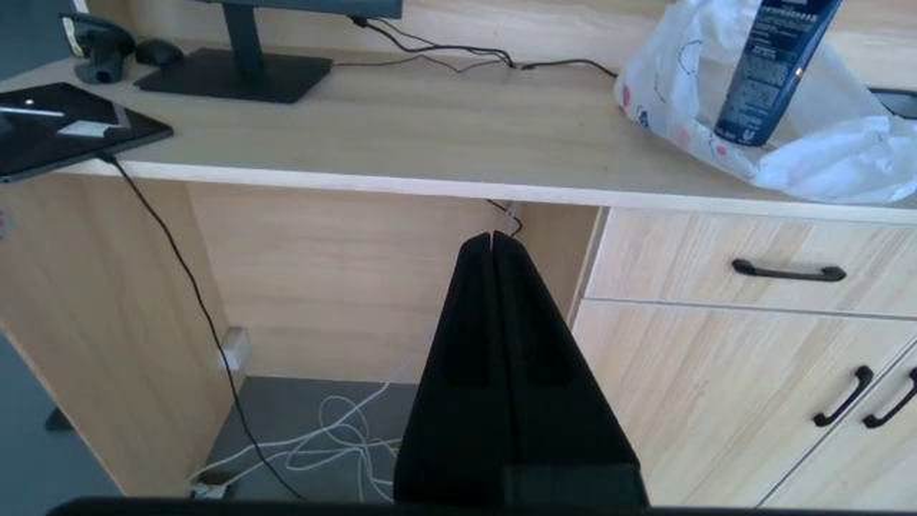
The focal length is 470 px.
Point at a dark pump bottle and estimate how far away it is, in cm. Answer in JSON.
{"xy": [791, 23], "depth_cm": 49.8}
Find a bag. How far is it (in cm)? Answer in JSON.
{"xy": [836, 156], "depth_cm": 49.1}
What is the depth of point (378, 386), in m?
1.472
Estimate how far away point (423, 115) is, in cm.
62.6
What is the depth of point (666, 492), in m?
0.901
